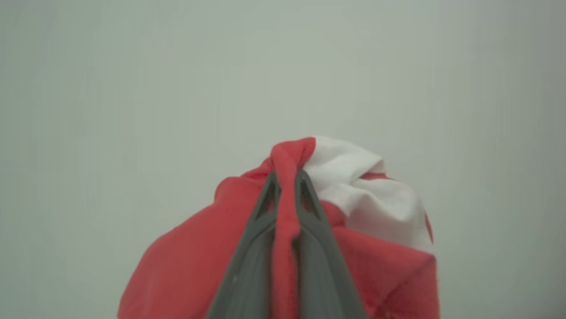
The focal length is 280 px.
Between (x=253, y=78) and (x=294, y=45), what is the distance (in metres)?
0.086

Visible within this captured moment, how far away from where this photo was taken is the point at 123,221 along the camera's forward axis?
37.3 centimetres

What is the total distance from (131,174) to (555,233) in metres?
0.746

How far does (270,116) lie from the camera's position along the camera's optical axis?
1.361 feet

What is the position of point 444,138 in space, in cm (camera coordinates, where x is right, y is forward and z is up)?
(27.7, 47.1, 3.5)

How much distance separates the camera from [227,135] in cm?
39.4

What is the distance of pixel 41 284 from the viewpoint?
0.359 metres

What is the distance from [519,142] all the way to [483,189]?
11.2 centimetres

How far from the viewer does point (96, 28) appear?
15.11 inches

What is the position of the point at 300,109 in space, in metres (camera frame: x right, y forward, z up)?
(0.028, 0.428, 0.077)

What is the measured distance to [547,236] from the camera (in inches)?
19.92

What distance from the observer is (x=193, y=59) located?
0.404m

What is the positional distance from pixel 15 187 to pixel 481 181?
0.714 meters

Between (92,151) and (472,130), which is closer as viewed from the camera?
(92,151)

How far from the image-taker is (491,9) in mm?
468

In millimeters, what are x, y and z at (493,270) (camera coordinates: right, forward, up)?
(380, 493, -201)

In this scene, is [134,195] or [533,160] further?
[533,160]

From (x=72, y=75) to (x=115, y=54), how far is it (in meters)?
0.064

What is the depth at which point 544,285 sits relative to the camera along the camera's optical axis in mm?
512

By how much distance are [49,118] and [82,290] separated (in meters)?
0.238

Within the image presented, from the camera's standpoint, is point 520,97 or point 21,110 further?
point 520,97
